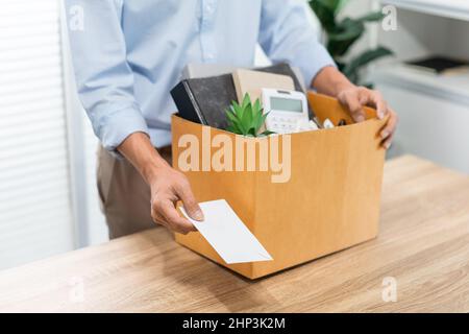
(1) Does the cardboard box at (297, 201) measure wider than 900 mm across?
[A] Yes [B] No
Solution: B
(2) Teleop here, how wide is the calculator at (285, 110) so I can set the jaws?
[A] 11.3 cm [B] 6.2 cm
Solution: A
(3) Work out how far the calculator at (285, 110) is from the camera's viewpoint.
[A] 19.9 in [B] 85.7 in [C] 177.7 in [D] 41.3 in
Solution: B
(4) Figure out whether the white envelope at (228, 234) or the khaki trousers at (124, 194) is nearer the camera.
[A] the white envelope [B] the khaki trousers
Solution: A
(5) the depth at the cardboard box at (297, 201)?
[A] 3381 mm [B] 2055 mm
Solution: B
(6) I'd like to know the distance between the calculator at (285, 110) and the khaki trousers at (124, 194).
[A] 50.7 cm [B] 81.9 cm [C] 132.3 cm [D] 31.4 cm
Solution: A
